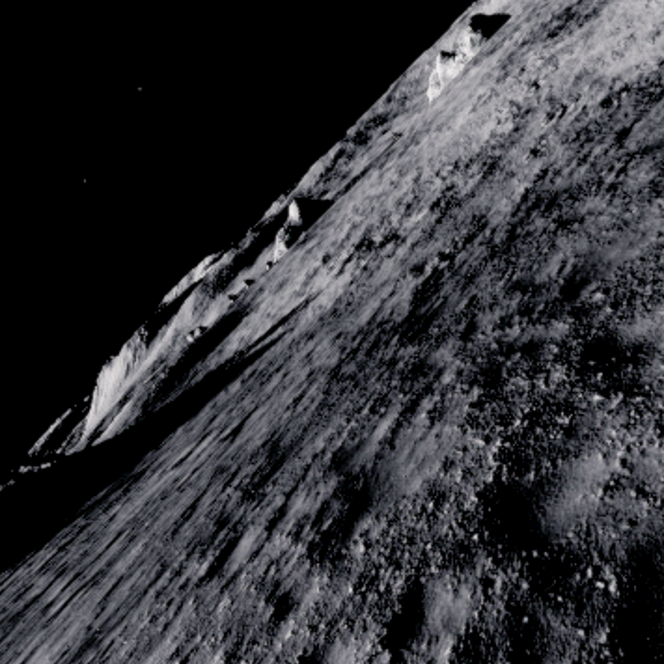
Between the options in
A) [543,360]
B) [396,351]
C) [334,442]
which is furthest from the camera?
[396,351]

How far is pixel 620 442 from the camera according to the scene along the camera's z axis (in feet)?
14.6

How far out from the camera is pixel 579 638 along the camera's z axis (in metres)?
3.20

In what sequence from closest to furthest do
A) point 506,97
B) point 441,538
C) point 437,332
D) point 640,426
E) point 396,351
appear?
point 640,426 → point 441,538 → point 437,332 → point 396,351 → point 506,97

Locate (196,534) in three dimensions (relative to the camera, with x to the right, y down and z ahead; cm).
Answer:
(-236, 360, 1040)

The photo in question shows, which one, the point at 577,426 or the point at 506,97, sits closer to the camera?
the point at 577,426

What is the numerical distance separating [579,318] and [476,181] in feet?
60.1

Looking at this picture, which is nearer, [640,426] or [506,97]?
[640,426]

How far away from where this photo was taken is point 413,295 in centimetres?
1541

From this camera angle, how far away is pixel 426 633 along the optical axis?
413 centimetres

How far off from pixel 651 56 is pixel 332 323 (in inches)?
509

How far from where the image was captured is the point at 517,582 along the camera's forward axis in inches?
155

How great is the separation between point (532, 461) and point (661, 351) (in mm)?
1509

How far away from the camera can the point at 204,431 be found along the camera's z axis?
20.7 m

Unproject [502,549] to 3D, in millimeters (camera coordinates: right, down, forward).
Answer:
(1294, 1650, 4341)

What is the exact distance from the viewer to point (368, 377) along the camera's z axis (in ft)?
37.6

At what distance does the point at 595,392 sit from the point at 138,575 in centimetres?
888

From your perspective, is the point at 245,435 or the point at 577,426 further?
the point at 245,435

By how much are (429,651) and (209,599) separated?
4346 mm

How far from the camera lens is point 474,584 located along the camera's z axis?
13.8ft

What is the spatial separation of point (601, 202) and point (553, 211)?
6.18ft

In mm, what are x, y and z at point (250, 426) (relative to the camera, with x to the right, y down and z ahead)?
(-2084, 2513, 15557)

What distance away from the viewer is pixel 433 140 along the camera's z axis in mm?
51025
